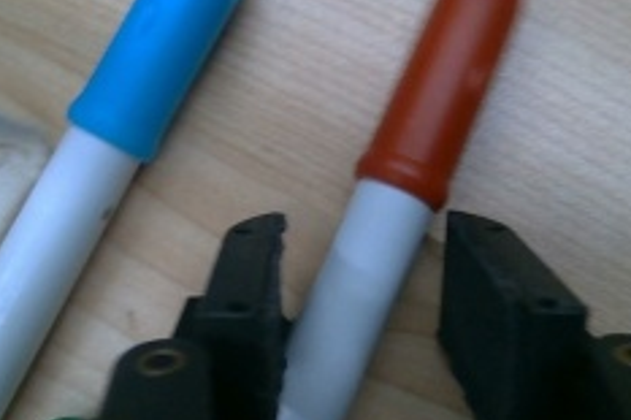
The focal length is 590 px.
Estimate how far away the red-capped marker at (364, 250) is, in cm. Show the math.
Physical span ≈ 1.3 cm
Endpoints: (335, 238), (405, 268)
Apparent span = √((405 − 335)² + (268 − 238)²) = 76 px
Depth = focal length × physical span ÷ apparent span = 590 × 1.3 ÷ 76 = 10.1 cm
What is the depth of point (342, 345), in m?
0.102
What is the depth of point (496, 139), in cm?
11.4
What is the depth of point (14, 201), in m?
0.115
